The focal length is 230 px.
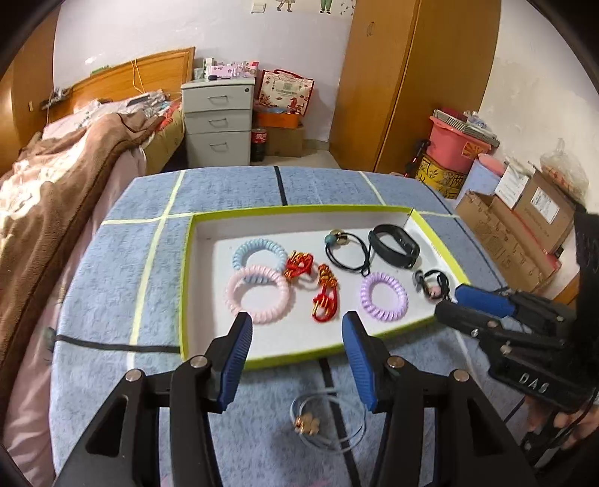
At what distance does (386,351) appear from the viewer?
0.084 metres

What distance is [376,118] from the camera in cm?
94.8

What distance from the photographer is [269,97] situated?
123.7cm

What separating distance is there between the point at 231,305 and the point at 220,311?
0.013m

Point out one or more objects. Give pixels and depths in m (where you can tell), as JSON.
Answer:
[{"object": "tray", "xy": [300, 358], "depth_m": 0.150}, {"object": "loose ring", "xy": [328, 425]}]

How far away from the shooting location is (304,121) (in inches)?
60.82

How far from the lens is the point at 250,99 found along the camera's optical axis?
0.984 m

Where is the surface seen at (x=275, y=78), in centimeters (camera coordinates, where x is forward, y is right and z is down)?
(114.9, -13.3, -115.9)

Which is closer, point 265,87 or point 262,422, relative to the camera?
point 262,422

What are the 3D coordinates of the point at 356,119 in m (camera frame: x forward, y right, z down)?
(1.154, 0.356, -0.819)

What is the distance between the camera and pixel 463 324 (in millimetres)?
120

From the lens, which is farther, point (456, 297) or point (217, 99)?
point (217, 99)

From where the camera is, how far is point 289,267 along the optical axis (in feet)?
0.674

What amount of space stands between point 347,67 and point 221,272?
1660 millimetres

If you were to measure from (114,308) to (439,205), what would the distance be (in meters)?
0.513

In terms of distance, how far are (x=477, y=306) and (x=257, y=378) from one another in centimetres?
18.9

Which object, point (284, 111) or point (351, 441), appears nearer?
point (351, 441)

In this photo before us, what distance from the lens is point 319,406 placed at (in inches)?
5.63
